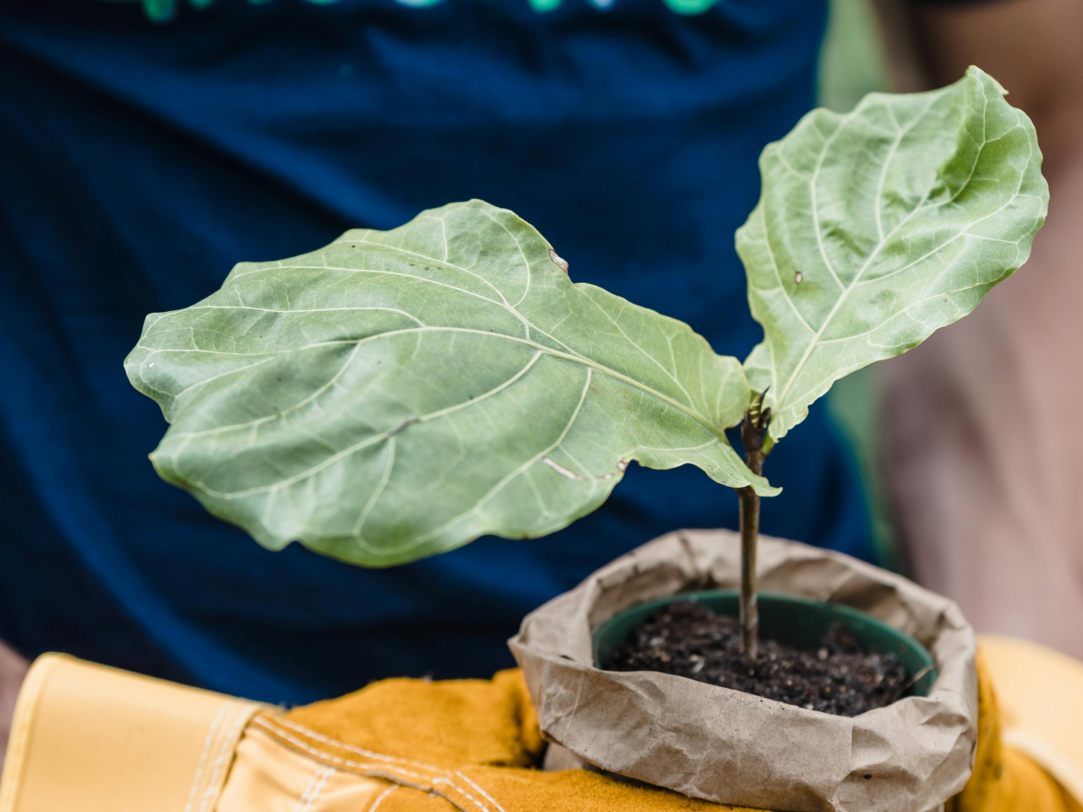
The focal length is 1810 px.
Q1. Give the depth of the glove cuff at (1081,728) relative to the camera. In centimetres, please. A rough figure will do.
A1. 60 centimetres

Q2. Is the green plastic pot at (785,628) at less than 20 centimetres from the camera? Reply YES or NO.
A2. NO

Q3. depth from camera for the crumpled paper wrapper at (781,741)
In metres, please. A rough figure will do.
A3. 0.44 metres

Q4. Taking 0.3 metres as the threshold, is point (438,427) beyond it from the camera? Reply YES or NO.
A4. YES

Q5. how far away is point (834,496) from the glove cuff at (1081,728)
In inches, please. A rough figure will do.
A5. 6 inches

